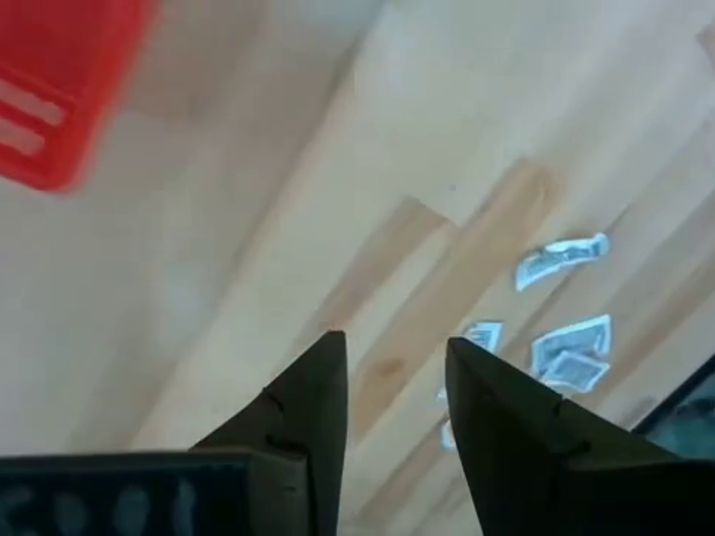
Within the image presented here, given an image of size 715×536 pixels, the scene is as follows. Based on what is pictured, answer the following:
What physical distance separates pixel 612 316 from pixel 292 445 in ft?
1.19

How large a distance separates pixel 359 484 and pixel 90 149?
11.74 inches

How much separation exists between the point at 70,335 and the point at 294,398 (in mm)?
230

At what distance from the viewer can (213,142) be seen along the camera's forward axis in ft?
0.75

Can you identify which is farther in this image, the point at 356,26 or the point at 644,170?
the point at 644,170

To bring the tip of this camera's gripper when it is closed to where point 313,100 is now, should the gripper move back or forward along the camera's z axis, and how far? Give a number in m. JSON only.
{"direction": "forward", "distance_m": 0.123}

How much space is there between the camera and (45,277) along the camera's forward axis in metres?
0.24

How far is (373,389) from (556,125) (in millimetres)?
201

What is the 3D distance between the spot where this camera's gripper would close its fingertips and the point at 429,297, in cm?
20.0

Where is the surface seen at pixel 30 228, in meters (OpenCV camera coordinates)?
(-0.153, -0.018, 0.225)

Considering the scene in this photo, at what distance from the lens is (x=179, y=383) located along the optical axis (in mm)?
286

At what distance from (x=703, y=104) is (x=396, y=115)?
19.9cm

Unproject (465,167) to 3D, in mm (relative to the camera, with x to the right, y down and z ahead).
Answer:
(60, -56, 270)

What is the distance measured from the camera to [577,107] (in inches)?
10.70

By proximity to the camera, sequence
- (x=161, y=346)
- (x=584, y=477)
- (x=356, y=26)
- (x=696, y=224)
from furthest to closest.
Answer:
(x=696, y=224) > (x=161, y=346) > (x=356, y=26) > (x=584, y=477)

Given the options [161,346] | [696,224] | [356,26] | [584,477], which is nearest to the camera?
[584,477]

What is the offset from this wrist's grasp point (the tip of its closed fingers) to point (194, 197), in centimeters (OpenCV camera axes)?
(-9.1, -5.5, 12.9)

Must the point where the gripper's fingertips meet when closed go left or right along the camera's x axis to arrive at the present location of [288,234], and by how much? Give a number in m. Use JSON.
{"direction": "left", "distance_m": 0.048}

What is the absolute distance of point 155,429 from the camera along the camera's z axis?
0.30 meters

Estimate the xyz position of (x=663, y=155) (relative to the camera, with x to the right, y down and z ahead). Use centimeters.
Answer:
(19.4, -7.1, 30.3)

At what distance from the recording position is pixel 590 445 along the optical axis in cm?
6.1

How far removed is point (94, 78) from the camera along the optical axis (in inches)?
7.42

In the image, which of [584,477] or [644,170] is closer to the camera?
[584,477]

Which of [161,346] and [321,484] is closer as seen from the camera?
[321,484]

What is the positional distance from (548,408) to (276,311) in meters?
0.22

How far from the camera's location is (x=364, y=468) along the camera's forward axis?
36.6cm

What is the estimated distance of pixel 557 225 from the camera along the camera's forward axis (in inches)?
12.08
